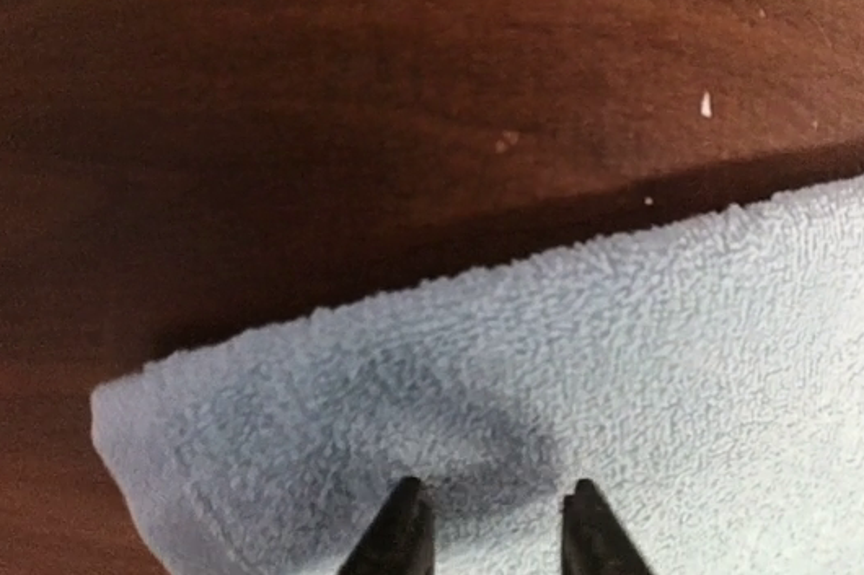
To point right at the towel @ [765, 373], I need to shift 2 in to the right and 1 in up.
